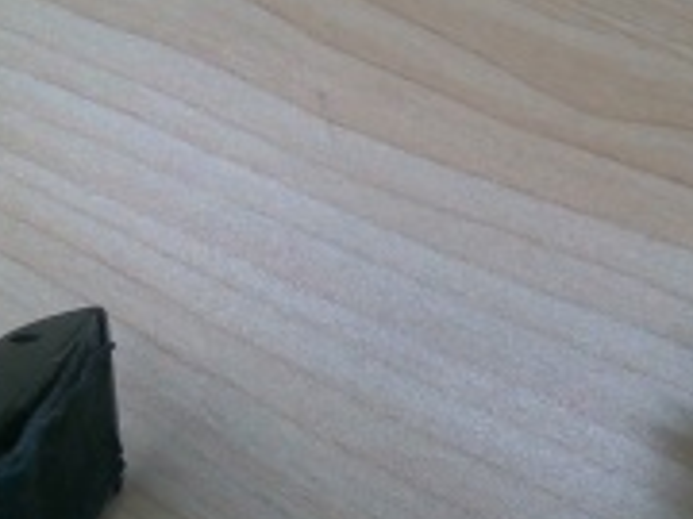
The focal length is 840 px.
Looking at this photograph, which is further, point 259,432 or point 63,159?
point 63,159

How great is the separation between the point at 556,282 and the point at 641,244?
0.014 metres

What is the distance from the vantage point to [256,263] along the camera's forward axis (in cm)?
11.8

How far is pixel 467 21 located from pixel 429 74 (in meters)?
0.014

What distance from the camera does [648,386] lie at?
0.351 feet

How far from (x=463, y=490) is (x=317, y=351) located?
26 millimetres

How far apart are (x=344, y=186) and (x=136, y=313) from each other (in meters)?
0.035

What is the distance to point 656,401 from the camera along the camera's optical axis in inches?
4.17

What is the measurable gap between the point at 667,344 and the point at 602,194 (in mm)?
25

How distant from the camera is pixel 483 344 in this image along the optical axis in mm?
111

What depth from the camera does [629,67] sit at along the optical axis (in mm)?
136

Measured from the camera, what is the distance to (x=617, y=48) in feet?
0.454

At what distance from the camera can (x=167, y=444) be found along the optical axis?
10.4cm

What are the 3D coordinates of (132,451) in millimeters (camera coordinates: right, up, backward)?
(-26, -24, -103)

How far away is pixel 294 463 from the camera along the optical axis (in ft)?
0.336

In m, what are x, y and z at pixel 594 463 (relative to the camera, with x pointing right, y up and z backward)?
(0.031, -0.025, -0.102)

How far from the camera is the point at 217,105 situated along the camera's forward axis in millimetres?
133

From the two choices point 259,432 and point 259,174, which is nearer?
point 259,432

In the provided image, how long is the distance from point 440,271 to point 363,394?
0.84 inches

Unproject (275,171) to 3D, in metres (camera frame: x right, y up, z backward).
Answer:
(-0.011, 0.013, -0.126)

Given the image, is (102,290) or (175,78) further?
(175,78)
